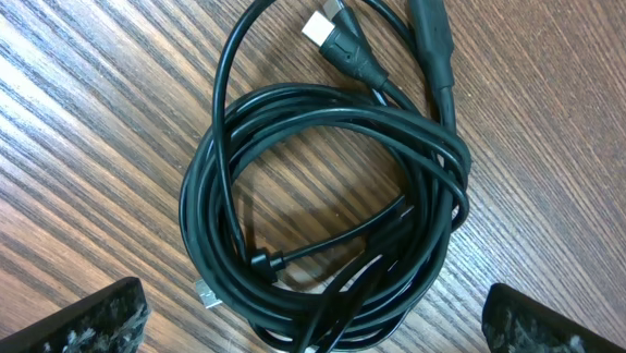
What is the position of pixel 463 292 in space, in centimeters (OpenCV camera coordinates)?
(6.8, 5.3, 15.9)

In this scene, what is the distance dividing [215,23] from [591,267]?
0.645ft

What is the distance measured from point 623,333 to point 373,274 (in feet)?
0.515

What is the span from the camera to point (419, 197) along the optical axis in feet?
0.420

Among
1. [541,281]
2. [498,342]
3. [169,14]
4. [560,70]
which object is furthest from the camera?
[541,281]

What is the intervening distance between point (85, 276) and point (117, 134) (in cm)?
5.6

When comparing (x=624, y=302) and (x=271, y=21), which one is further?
(x=624, y=302)

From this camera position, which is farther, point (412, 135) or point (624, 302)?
point (624, 302)

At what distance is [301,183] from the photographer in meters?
0.133

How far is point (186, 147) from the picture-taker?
0.407 feet

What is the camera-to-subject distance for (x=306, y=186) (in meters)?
0.134

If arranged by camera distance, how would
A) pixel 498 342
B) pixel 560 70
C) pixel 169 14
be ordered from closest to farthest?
pixel 498 342 < pixel 169 14 < pixel 560 70

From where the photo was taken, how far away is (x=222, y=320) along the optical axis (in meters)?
0.146

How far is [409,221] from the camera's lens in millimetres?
134

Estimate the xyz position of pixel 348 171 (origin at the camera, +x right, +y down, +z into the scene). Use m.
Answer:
(0.014, -0.002, 0.135)

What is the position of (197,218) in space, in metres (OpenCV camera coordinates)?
(-0.037, 0.013, 0.114)

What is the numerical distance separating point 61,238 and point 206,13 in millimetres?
94

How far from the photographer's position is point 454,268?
15.4cm

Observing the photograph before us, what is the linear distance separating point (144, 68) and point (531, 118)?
0.476 ft

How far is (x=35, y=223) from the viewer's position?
0.124 metres

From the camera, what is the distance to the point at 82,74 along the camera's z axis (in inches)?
4.45

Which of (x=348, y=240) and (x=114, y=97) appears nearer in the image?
(x=114, y=97)

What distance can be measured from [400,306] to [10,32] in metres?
0.155
